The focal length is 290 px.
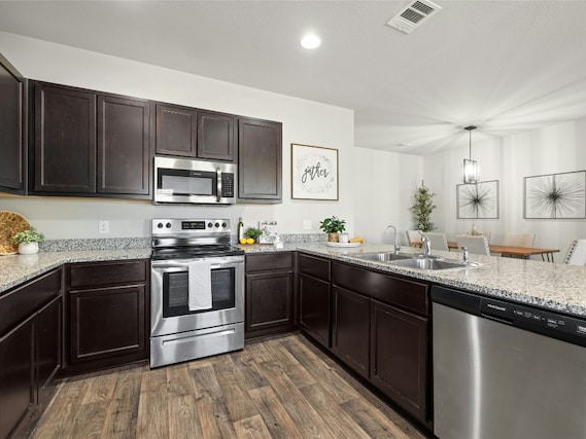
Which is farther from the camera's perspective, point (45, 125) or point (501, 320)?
point (45, 125)

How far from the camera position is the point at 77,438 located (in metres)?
1.64

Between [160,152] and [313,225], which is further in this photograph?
[313,225]

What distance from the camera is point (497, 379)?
1.23 m

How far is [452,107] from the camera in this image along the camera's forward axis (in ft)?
12.7

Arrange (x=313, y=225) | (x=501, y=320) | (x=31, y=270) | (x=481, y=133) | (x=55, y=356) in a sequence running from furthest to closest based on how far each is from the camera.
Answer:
1. (x=481, y=133)
2. (x=313, y=225)
3. (x=55, y=356)
4. (x=31, y=270)
5. (x=501, y=320)

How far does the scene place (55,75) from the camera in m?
2.60

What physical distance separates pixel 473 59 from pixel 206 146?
266 cm

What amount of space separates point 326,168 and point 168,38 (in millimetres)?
2162

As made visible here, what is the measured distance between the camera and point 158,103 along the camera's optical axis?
271 centimetres

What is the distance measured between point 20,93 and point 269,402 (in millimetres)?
2848

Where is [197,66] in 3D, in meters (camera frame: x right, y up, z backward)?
(-0.94, 1.52, -2.93)

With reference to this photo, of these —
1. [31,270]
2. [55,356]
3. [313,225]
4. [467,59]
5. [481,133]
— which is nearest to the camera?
[31,270]

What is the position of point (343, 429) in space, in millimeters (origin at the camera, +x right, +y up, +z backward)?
(292, -1207, -1675)

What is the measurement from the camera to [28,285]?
161cm

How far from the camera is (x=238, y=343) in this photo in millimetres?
2686

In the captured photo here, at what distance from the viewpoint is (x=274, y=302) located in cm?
292

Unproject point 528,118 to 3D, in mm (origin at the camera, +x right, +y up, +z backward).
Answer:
(3480, 1485, -4214)

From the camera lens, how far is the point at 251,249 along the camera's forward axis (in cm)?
289

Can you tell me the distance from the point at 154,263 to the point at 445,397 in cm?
217

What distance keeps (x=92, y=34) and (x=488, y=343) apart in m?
3.45

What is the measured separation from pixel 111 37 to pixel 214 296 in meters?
2.35

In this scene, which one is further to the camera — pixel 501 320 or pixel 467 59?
pixel 467 59
